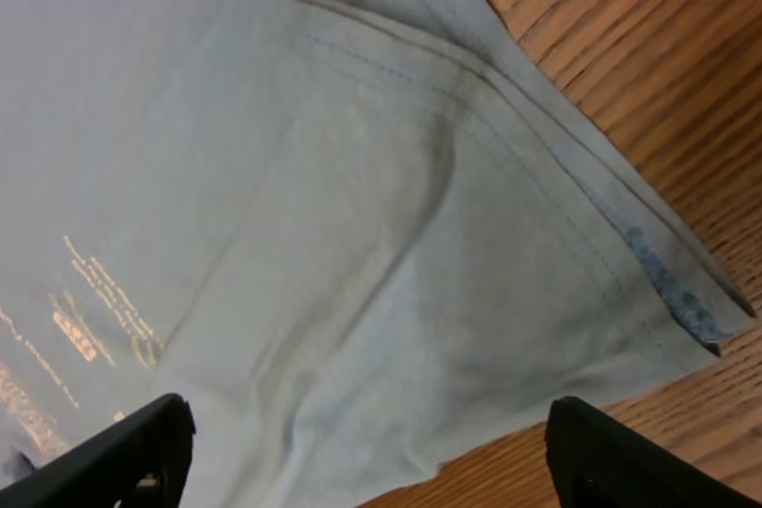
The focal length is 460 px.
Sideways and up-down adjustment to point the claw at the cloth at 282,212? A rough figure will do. The planar move that aligns the end effector with the cloth at 282,212 is 0.04 m left and 0.00 m up.
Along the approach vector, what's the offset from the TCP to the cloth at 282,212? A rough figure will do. Ignoring sideways offset, the cloth at 282,212 is ahead of the fingertips along the approach axis by 0.12 m.
